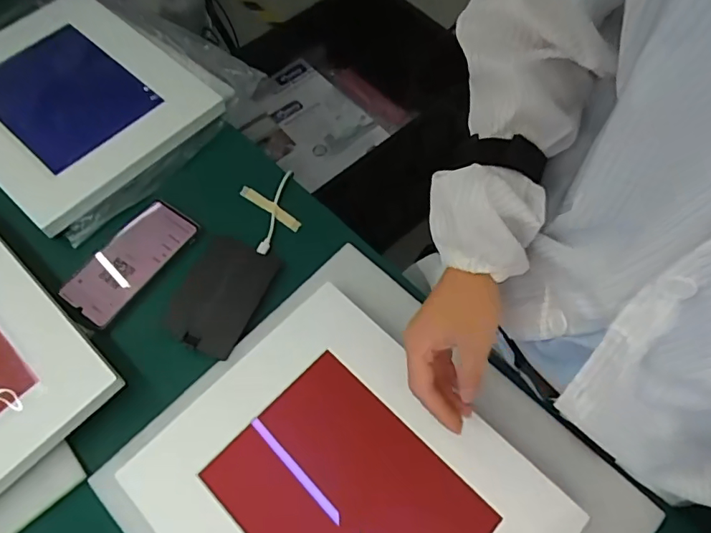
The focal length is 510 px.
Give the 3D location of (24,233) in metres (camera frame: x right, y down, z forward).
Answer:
(-0.352, -0.035, 0.542)

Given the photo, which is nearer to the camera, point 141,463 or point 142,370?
point 141,463

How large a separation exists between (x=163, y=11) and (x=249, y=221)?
0.69 meters

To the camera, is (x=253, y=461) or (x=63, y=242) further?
(x=63, y=242)

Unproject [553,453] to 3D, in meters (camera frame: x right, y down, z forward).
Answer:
(0.173, 0.163, 0.444)

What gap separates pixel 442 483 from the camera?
16.65 inches

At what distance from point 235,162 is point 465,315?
359mm

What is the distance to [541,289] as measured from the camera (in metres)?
0.40

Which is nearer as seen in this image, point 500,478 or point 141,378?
point 500,478

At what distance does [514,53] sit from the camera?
349 mm

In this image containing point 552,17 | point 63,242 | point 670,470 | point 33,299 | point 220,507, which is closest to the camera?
point 552,17

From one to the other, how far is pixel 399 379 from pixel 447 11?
111.5cm

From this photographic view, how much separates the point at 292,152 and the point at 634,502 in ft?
2.95

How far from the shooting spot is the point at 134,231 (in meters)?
0.54

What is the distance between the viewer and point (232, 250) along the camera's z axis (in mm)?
548

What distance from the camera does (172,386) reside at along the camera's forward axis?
48.3cm

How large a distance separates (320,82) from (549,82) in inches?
36.60

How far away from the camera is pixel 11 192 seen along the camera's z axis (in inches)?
21.70

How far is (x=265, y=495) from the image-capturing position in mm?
423

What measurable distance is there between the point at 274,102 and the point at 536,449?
95.1 cm

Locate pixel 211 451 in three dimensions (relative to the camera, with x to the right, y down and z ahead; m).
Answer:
(-0.123, 0.158, 0.434)

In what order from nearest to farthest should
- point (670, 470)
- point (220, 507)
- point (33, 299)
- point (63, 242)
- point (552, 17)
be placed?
point (552, 17) → point (670, 470) → point (220, 507) → point (33, 299) → point (63, 242)

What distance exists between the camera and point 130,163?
0.59 m
